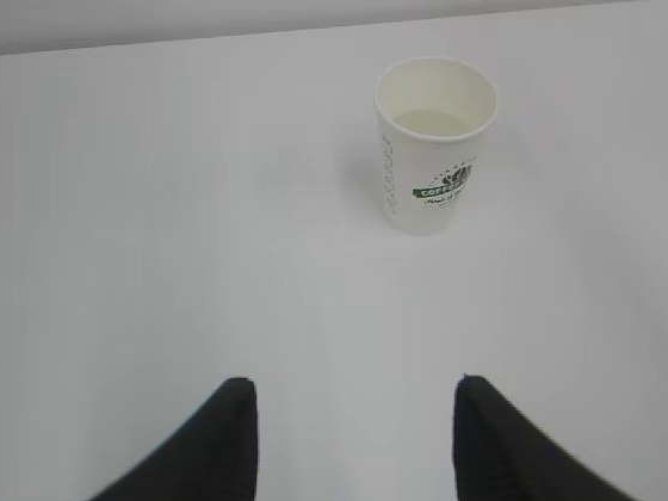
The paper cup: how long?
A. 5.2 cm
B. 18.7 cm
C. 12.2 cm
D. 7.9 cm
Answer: C. 12.2 cm
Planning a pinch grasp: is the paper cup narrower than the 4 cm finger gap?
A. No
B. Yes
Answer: A. No
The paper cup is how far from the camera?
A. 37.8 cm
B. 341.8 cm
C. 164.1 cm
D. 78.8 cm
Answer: A. 37.8 cm
